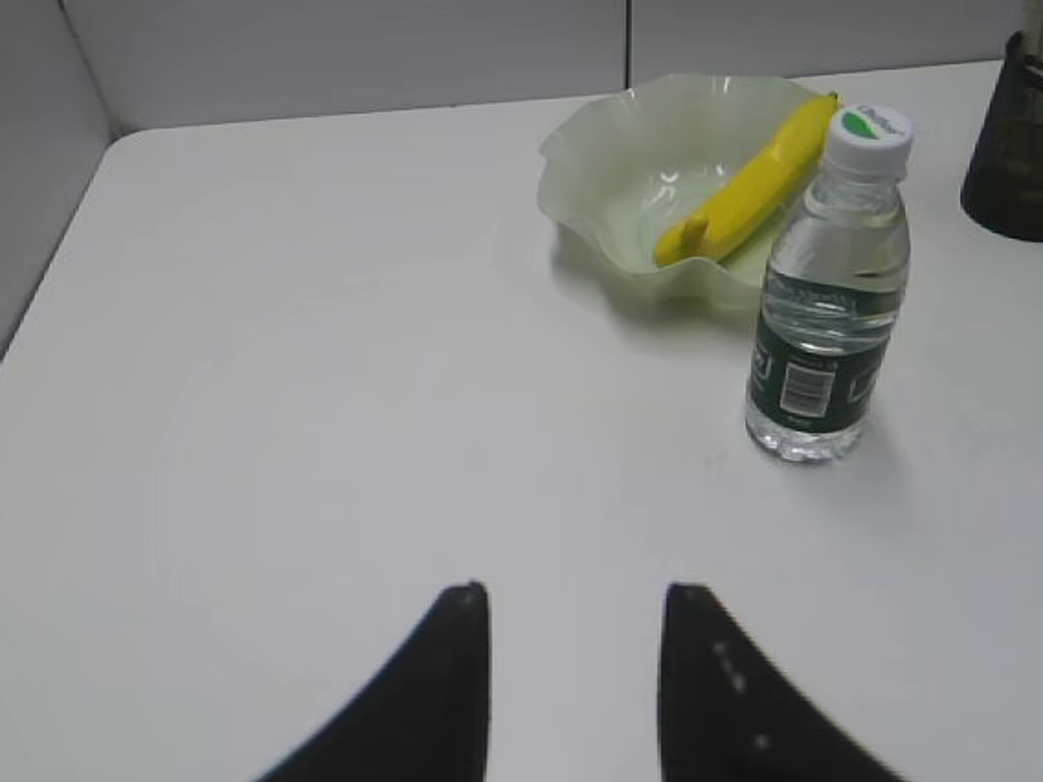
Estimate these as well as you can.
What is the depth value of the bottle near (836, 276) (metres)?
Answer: 0.365 metres.
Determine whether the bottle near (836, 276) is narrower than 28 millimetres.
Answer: No.
